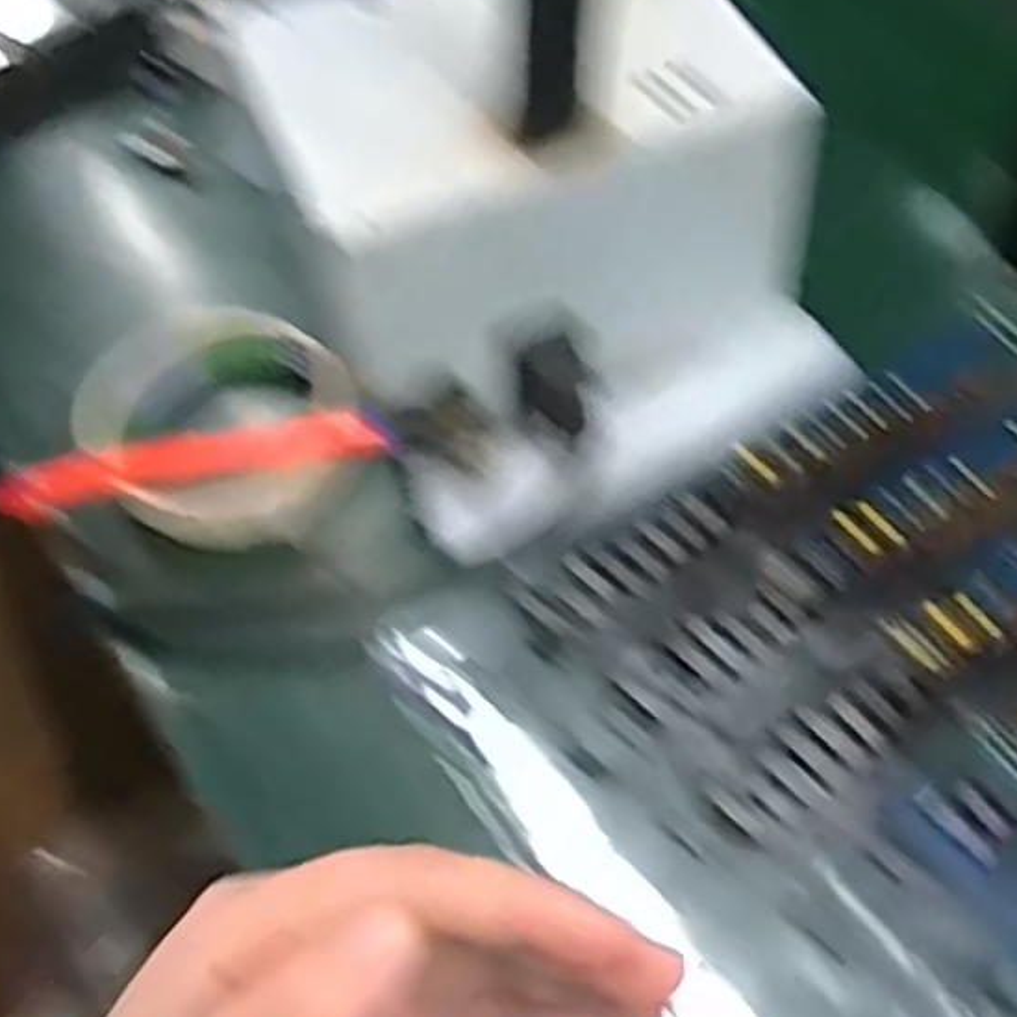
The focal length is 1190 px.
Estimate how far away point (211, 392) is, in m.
0.40
